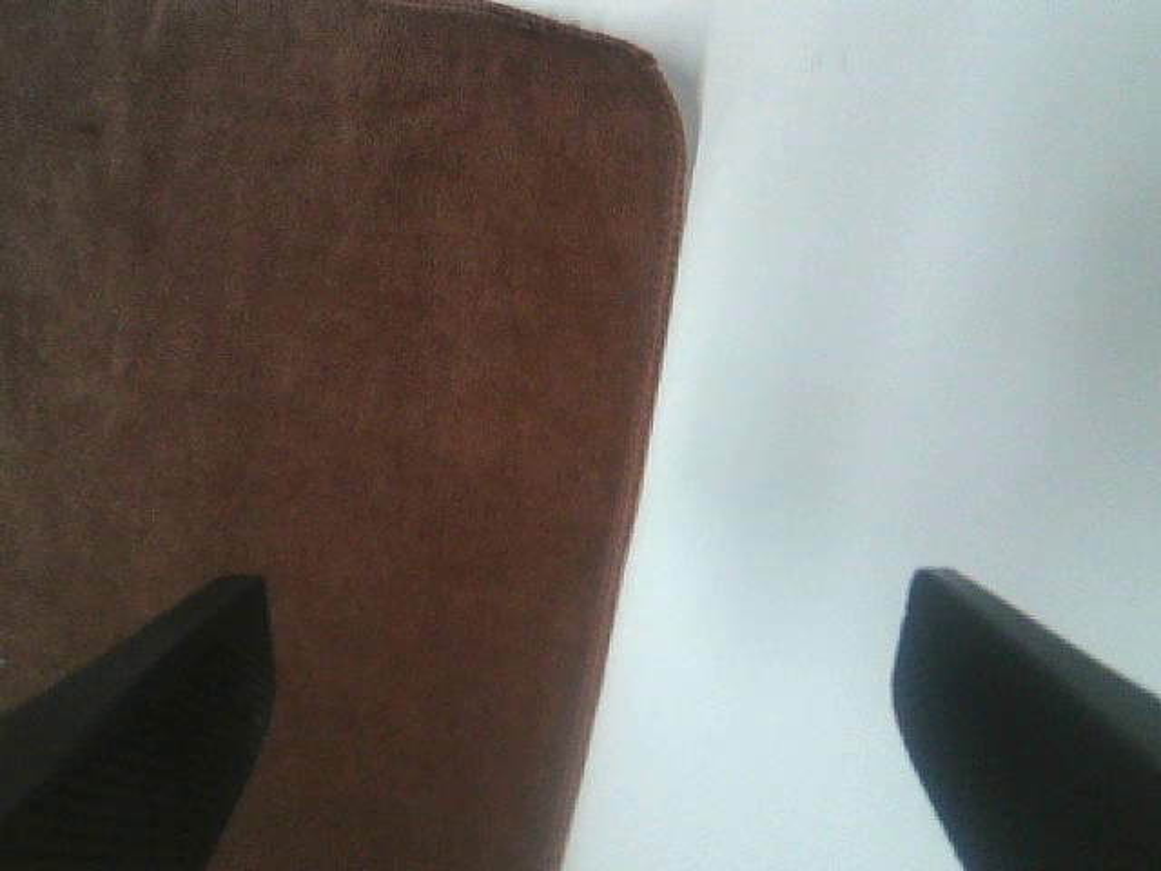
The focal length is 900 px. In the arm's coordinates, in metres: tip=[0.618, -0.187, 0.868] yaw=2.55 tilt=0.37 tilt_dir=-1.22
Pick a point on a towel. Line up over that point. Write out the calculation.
Towel: pixel (329, 418)
Where the gripper would land: (714, 450)
Offset right in the image ≈ -0.113 m
Offset up in the image ≈ 0.003 m
Image right, in the arm's axes = (cos(yaw), sin(yaw)) = (cos(2.55), sin(2.55)) = (-0.830, 0.558)
Image up, in the arm's axes = (-sin(yaw), cos(yaw)) = (-0.558, -0.830)
Move = offset right × image right + offset up × image up = -0.113 × (-0.830, 0.558) + 0.003 × (-0.558, -0.830) = (0.092, -0.066) m
Target = tip + move = (0.618, -0.187) + (0.092, -0.066) = (0.710, -0.253) m
Distance to move = √(0.092² + (-0.066)²) = 0.113 m
Lined up before the move (within 0.02 m)? 0.113 ≥ 0.02, so no
